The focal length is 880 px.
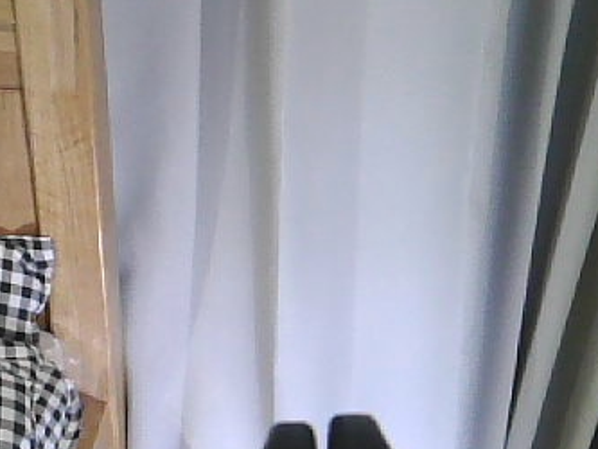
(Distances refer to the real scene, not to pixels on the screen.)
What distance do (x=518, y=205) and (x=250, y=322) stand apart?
35.3cm

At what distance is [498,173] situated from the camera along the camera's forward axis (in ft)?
3.418

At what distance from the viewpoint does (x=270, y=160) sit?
35.43 inches

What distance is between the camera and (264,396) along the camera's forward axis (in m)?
1.012

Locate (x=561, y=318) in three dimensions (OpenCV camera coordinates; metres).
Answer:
(0.344, 0.124, 1.158)

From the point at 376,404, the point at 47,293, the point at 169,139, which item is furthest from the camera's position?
the point at 376,404

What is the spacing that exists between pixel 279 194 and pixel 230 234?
0.105 meters

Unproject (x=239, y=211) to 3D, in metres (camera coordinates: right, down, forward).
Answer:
(-0.064, -0.014, 0.970)

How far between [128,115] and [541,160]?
47.1 cm

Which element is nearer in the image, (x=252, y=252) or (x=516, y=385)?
(x=252, y=252)

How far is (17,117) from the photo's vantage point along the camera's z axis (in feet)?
2.722

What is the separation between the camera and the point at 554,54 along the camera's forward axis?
0.981 metres

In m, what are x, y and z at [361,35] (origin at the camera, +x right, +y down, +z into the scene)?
(0.064, -0.191, 0.909)

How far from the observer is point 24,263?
0.872 m

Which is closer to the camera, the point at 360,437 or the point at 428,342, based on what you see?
the point at 360,437

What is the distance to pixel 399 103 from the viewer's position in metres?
0.930

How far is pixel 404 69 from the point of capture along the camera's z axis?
91.8 centimetres

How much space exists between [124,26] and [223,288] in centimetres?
30.0

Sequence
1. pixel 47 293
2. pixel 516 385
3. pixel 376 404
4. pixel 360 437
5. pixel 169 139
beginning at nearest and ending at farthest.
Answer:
pixel 360 437
pixel 47 293
pixel 169 139
pixel 376 404
pixel 516 385

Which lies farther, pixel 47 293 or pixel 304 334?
pixel 304 334

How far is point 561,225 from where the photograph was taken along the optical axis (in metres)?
1.084

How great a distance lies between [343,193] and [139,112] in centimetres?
23.3

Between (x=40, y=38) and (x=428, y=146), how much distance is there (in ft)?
1.313
